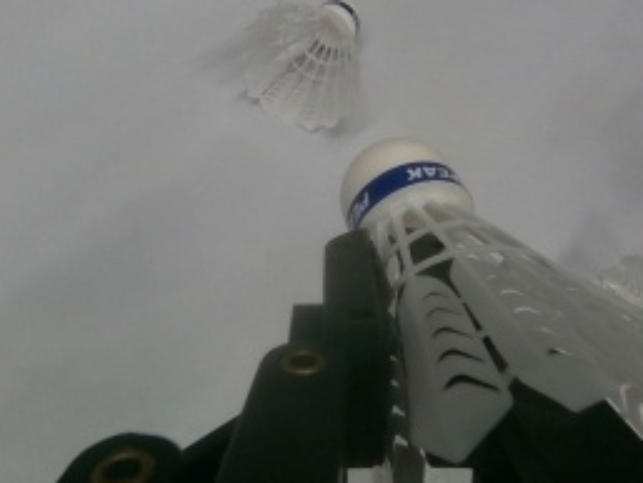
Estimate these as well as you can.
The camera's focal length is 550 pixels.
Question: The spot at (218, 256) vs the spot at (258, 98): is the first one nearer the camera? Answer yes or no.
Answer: Yes.

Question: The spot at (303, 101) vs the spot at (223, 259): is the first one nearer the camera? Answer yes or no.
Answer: No.

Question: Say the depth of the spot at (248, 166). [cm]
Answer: Roughly 27.2 cm.

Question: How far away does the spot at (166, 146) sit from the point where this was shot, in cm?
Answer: Roughly 26.8 cm.

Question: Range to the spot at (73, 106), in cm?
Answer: Roughly 26.9 cm.

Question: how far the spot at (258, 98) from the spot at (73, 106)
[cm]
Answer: Roughly 9.1 cm.

